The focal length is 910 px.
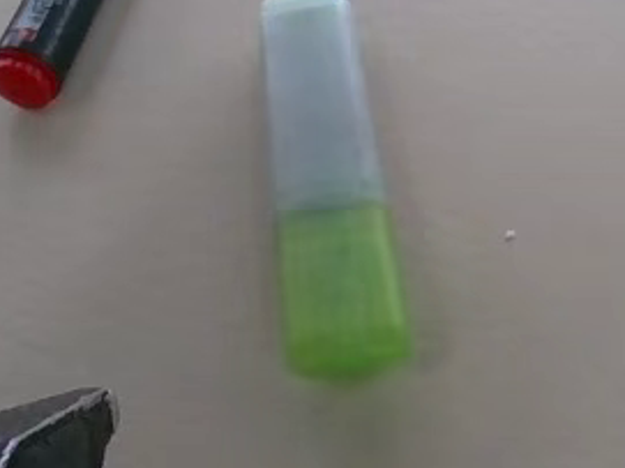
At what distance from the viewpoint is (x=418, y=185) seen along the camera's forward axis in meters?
0.203

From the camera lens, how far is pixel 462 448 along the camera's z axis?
0.534 feet

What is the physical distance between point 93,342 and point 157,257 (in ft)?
0.079

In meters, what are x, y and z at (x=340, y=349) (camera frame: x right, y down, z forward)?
(0.005, 0.022, 0.170)

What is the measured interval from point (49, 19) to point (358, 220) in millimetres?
102

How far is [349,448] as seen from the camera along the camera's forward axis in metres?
0.166

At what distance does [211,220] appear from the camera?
0.674ft

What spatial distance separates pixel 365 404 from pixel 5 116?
0.125 metres

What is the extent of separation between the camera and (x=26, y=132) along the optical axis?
0.758ft

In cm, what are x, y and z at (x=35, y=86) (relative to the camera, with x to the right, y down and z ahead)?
(-6.7, -3.6, 22.8)

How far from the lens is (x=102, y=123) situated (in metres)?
0.229

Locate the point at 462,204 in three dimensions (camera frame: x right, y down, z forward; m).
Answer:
(0.033, -0.006, 0.198)

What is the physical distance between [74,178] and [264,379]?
75 millimetres

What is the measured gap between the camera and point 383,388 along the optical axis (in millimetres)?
174

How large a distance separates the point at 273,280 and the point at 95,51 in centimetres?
9.1

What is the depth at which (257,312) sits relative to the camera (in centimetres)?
18.8

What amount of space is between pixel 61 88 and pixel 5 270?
0.171 feet

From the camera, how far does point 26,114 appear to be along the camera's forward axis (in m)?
0.236
